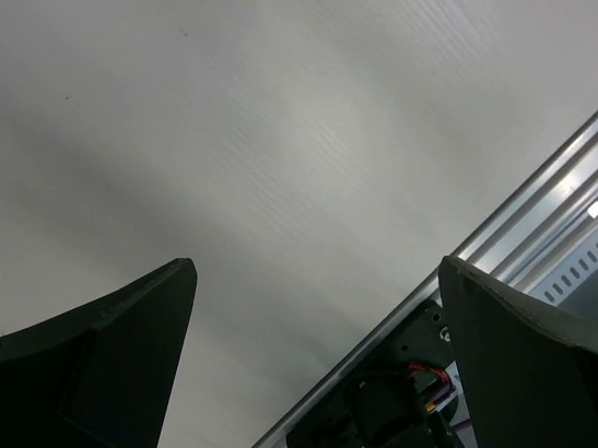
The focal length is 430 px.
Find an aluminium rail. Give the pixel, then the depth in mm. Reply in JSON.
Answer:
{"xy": [570, 186], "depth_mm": 366}

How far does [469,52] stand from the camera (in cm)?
30.5

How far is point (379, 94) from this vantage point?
30.6 centimetres

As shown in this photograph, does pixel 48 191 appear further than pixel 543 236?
No

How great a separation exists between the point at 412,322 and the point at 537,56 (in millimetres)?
243

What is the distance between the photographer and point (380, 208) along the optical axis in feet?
1.120

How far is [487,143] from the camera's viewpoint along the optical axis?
33.6 centimetres

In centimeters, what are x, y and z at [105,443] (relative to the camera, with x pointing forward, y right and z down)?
(9.1, -4.0, 4.6)

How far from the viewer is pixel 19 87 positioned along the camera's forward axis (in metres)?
0.266

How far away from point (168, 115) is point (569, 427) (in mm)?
275

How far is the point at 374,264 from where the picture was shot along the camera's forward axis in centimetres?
36.0

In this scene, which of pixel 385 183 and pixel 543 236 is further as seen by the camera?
pixel 543 236

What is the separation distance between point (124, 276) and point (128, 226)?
4.1 cm

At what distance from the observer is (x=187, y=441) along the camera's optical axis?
0.398 meters

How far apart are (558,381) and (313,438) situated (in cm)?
38.7

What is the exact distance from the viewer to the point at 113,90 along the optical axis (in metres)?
0.275

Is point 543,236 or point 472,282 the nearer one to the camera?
point 472,282

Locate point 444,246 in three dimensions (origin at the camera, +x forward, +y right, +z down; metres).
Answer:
(0.366, 0.126, 0.019)
